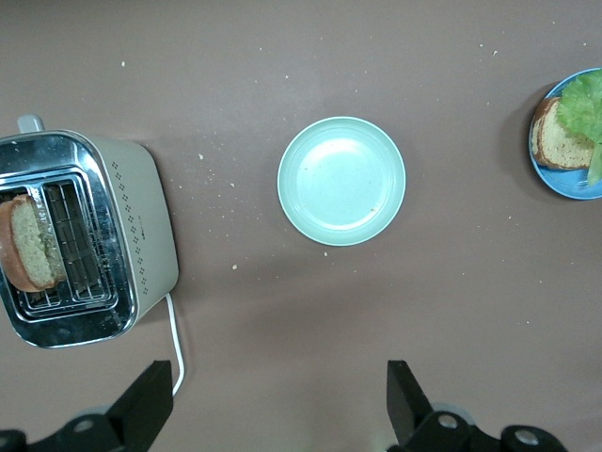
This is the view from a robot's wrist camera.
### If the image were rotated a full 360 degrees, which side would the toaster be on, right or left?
Left

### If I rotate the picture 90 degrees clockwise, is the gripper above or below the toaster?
Below

